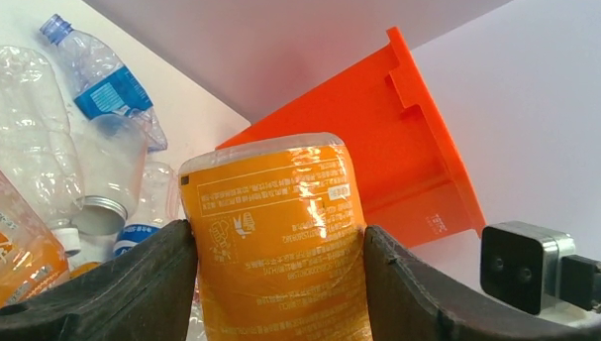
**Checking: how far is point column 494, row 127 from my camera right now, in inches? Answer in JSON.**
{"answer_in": 33.2}

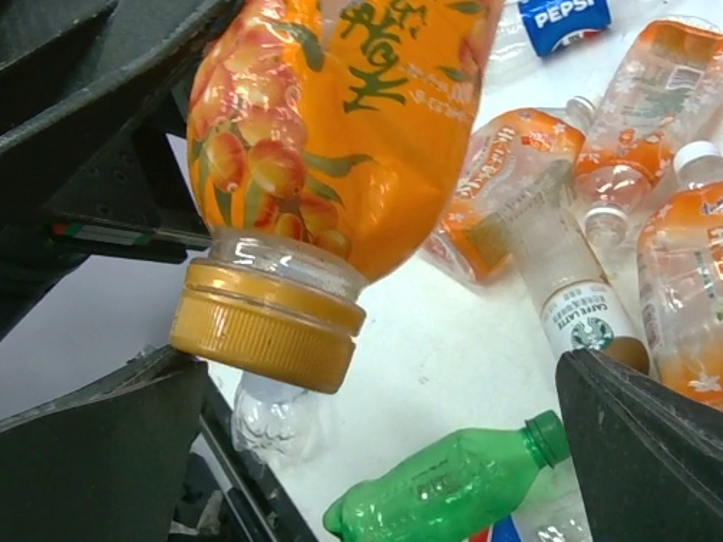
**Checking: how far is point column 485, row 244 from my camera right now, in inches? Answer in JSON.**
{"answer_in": 18.4}

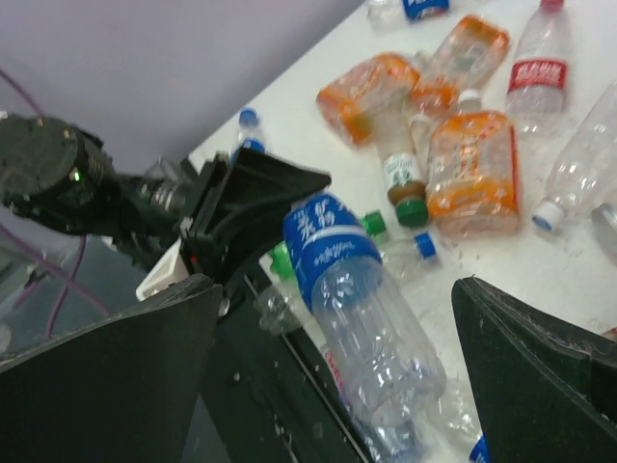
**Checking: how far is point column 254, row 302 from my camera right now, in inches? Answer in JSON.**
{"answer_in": 23.8}

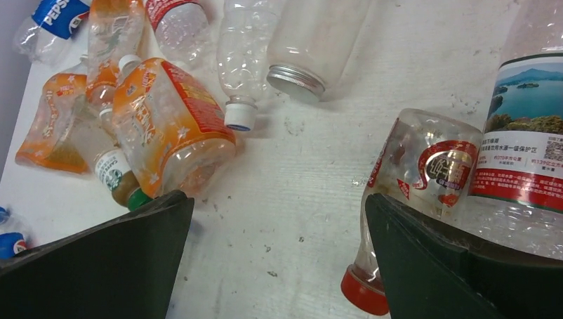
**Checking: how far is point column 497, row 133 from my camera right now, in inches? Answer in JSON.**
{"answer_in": 7.4}

